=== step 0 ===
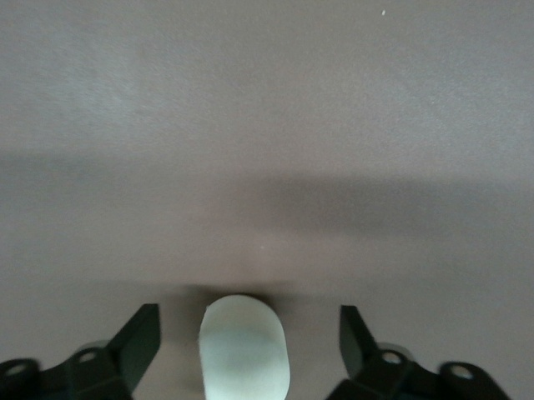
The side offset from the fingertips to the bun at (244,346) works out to 2mm to the left.
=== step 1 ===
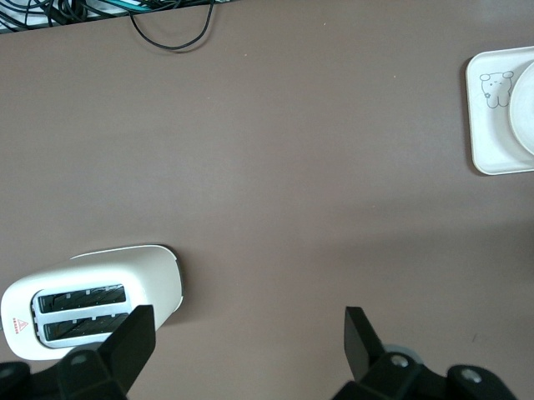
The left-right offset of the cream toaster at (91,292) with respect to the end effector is 269mm to the left.
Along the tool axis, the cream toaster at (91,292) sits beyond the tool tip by 329mm.
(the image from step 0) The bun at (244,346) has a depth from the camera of 159mm.
